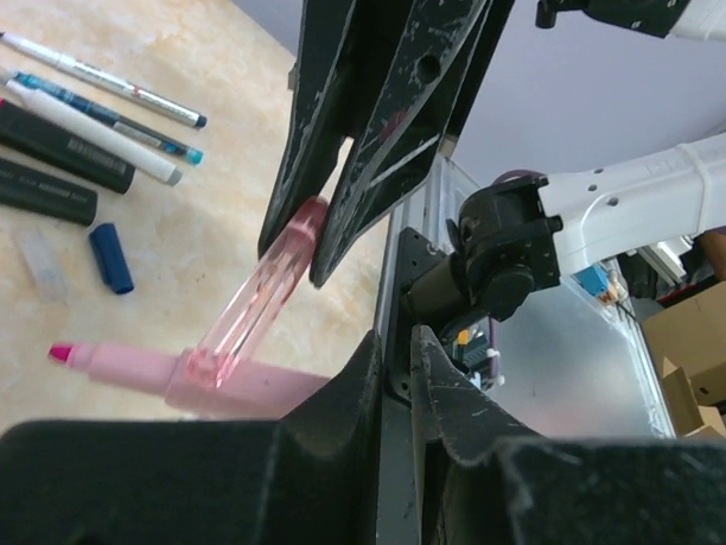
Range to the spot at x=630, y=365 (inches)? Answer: Approximately 30.7 inches.
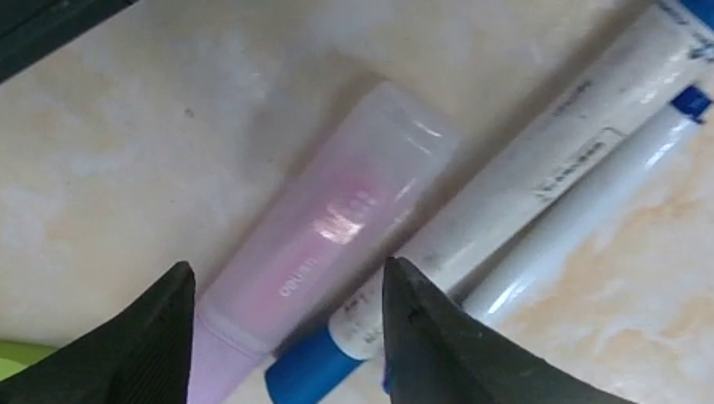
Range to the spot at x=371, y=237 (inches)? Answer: Approximately 6.4 inches.
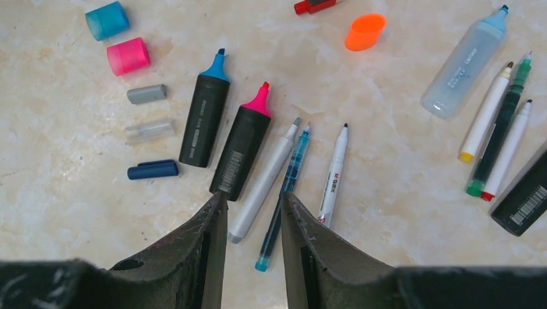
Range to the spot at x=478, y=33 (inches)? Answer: Approximately 10.5 inches.
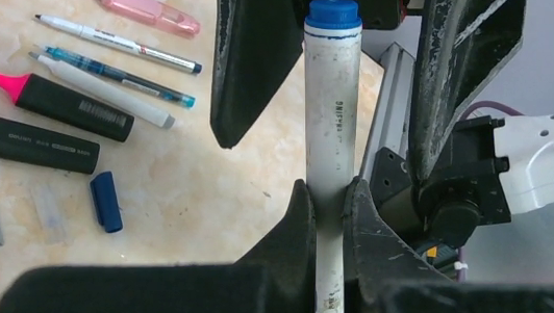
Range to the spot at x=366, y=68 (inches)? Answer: Approximately 22.9 inches.
